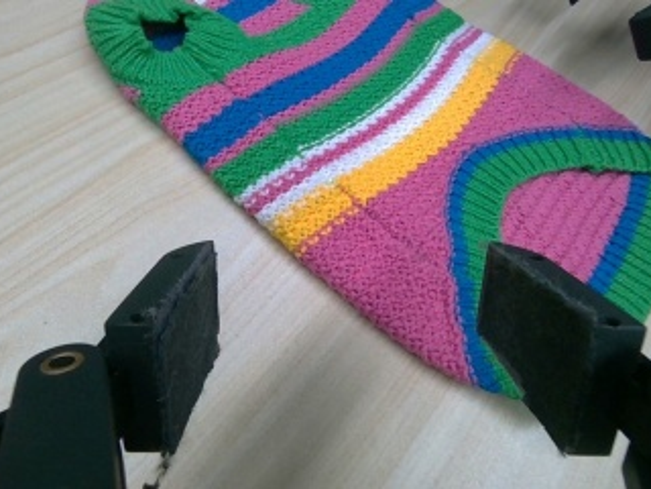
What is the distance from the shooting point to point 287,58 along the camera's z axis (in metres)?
0.20

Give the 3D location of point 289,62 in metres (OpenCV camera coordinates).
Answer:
(-0.016, -0.082, 0.197)

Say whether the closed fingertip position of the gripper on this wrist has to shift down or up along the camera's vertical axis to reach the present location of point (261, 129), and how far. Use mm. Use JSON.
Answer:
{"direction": "up", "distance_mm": 53}

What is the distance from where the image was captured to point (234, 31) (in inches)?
7.89

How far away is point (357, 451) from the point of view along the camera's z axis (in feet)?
0.42

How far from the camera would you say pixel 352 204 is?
164mm

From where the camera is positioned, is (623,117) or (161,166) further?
(623,117)

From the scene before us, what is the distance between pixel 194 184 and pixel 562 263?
143 mm

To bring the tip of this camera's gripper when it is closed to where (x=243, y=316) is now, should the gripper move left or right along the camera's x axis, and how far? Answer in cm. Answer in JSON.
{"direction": "left", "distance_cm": 3.4}

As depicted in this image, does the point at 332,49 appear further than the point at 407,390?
Yes

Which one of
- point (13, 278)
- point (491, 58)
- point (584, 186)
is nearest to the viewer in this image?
point (13, 278)

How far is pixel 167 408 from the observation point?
0.07m

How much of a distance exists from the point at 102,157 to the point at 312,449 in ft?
0.42

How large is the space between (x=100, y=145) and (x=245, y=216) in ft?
0.21

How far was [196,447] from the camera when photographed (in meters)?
0.12

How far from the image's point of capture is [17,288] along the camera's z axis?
5.37 inches

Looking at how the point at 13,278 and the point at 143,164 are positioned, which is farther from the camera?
the point at 143,164

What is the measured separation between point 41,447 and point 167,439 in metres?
0.02

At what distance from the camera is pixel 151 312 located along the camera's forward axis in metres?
0.07

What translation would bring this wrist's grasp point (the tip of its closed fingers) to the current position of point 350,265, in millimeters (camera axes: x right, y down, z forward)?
(2, 1, 40)

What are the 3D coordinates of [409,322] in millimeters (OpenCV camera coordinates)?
(28, 26, 146)

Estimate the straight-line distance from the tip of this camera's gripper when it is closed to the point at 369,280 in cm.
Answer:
4.0

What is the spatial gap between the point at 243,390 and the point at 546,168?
0.15m

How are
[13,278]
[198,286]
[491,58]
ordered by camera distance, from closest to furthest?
[198,286] < [13,278] < [491,58]

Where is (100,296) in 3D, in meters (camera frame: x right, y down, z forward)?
(-0.073, 0.017, 0.139)

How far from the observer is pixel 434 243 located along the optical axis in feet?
0.53

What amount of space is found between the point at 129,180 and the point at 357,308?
0.317 feet
